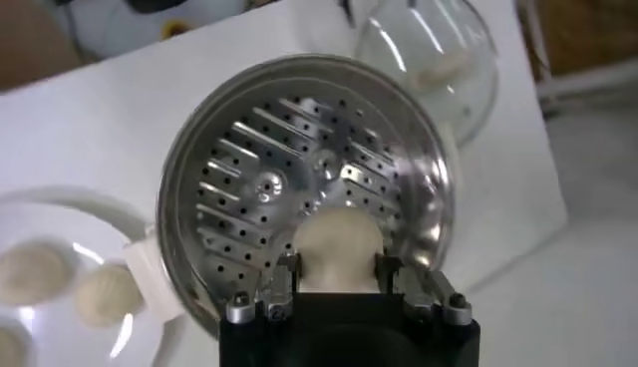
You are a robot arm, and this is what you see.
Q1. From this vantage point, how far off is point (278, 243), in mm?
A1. 373

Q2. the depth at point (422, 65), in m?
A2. 0.568

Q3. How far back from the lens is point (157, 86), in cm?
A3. 45.3

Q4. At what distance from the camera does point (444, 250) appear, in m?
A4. 0.355

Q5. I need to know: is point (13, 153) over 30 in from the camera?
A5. Nope.

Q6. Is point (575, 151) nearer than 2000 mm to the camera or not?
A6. Yep.

